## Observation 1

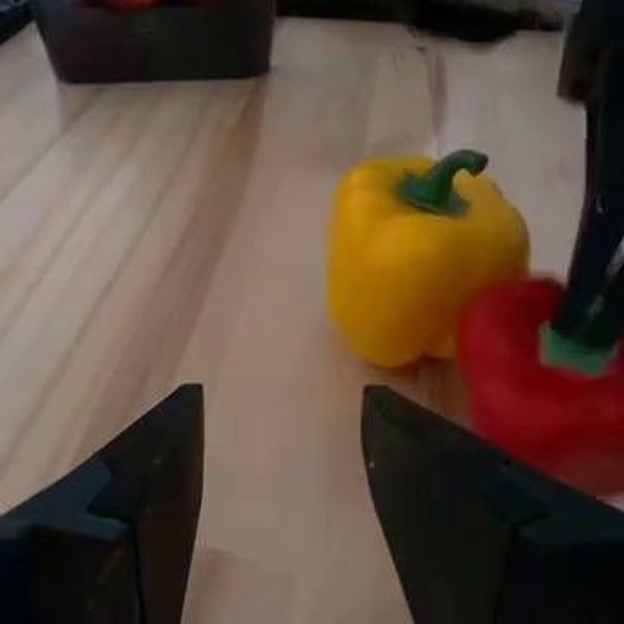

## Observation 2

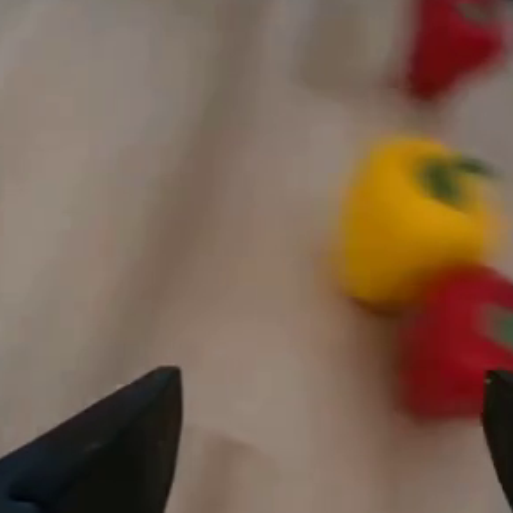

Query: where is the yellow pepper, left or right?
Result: Right.
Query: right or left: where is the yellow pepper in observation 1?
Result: Right.
